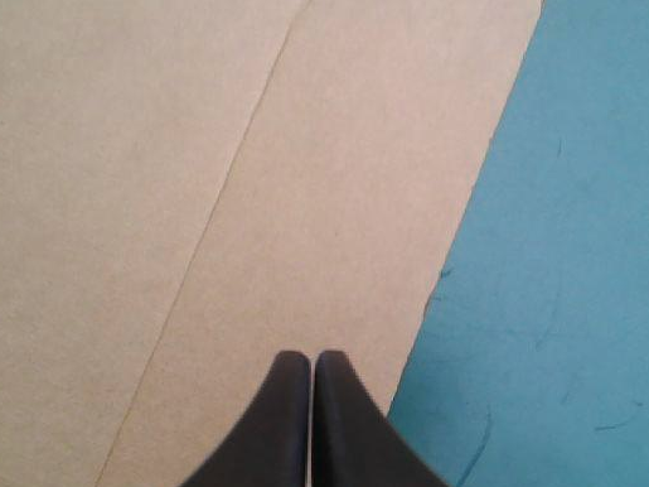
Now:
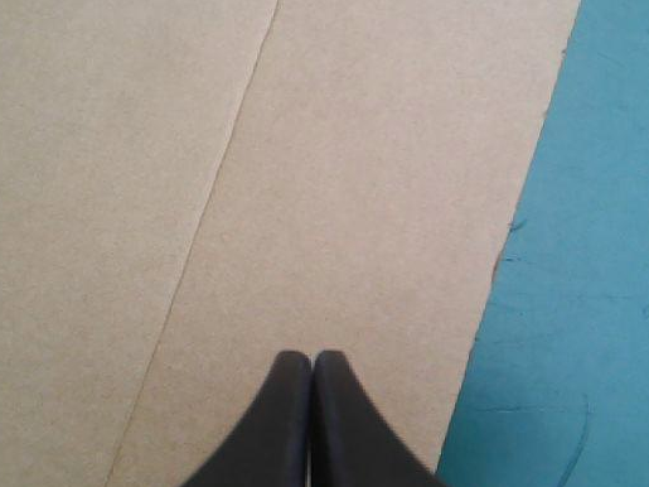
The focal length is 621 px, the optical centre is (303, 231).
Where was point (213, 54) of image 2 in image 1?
[213, 118]
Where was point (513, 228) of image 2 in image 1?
[442, 275]
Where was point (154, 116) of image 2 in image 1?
[161, 165]
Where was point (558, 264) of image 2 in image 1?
[474, 305]
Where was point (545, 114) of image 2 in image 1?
[471, 186]
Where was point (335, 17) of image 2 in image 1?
[313, 96]
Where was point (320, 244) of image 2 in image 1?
[291, 278]
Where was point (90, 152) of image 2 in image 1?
[106, 191]
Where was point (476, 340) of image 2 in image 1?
[409, 360]
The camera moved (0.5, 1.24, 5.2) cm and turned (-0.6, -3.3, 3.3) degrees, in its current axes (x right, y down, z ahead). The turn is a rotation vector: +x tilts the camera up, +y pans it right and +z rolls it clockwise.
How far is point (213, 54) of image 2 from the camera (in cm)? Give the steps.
Match in image 1: (213, 118)
Lens distortion: small
Corrected for the turn = (213, 118) rotated by (0.6, 3.3, -3.3) degrees = (243, 116)
Disparity in y = 116 - 54 = 62 px
Pixels from centre = 116 - 231 = -115 px
Depth = (focal length * move down - pixels from centre * move ahead) / disparity = (621 * 1.24 - (-115) * 5.2) / 62 = (770.04 - (-598)) / 62 = 1368.04 / 62 = 22.1 cm
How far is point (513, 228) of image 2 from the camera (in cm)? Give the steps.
Match in image 1: (442, 275)
Lens distortion: small
Corrected for the turn = (442, 275) rotated by (0.6, 3.3, -3.3) degrees = (482, 260)
Disparity in y = 260 - 228 = 32 px
Pixels from centre = 260 - 231 = 29 px
Depth = (focal length * move down - pixels from centre * move ahead) / disparity = (621 * 1.24 - 29 * 5.2) / 32 = (770.04 - 150.8) / 32 = 619.24 / 32 = 19.4 cm
